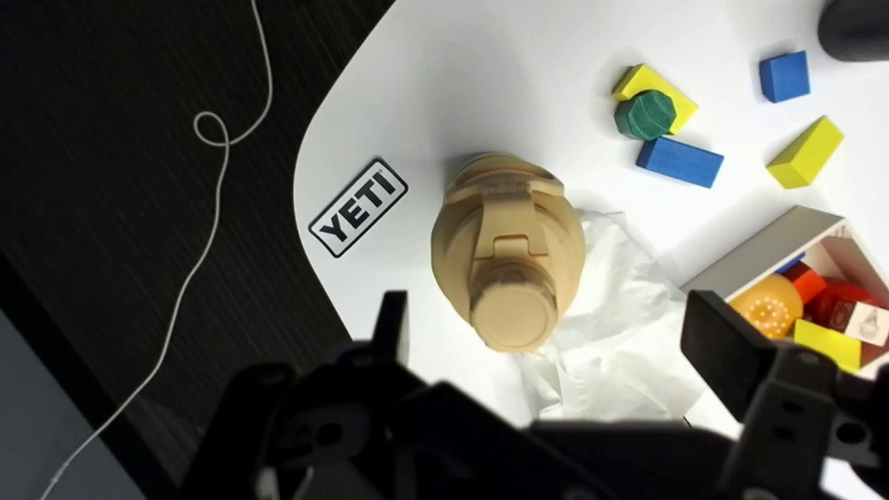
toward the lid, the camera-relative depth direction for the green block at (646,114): closer
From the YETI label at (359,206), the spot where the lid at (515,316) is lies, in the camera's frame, 114mm right, 71mm down and 267mm back.
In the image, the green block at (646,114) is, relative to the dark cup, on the left.
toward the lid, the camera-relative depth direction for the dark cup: closer
